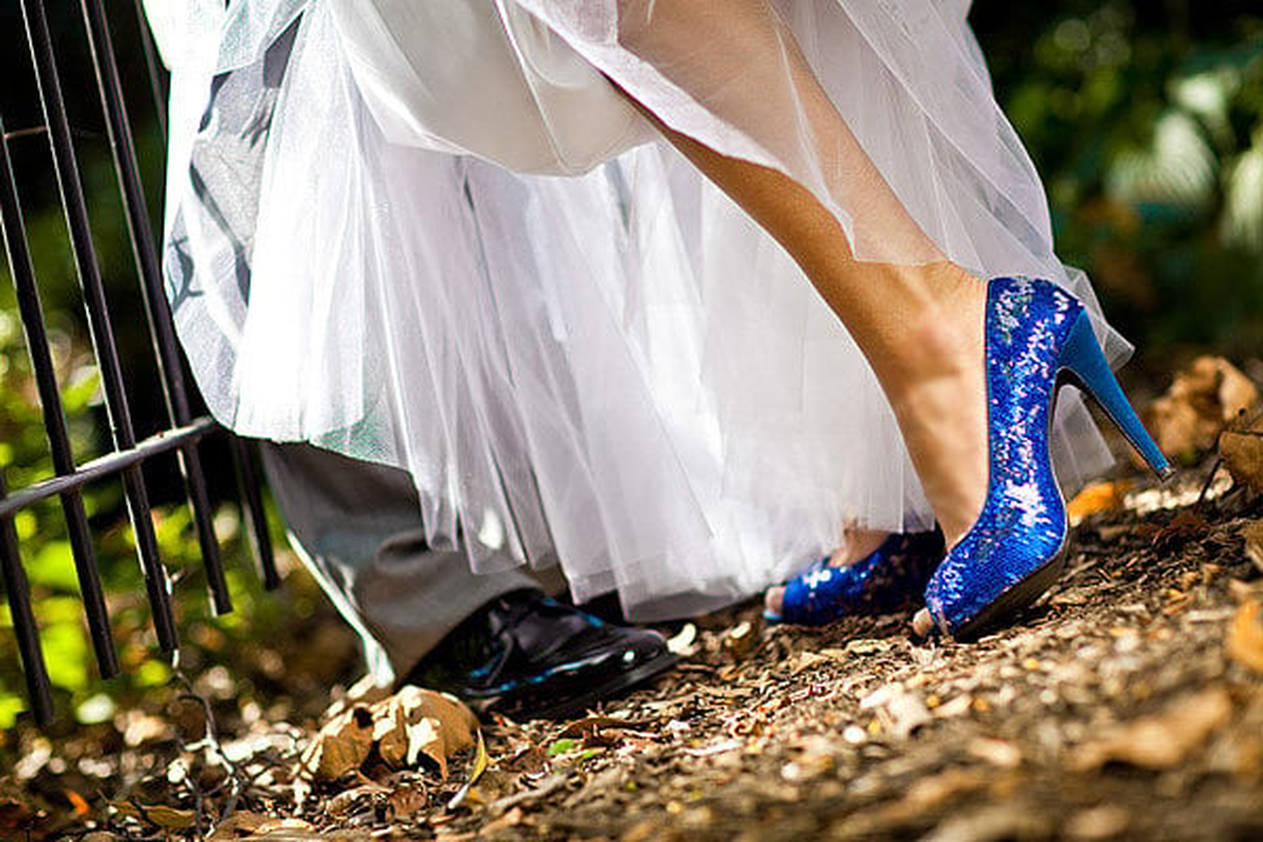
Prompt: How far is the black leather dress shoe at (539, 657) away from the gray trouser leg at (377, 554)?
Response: Around 0.14m

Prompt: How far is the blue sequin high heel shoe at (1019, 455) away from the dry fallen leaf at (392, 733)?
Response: Around 0.45m

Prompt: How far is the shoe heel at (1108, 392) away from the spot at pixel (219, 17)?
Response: Around 0.61m

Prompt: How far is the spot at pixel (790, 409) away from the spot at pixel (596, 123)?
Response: Around 0.26m

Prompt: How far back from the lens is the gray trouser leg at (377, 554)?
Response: Around 1.45m

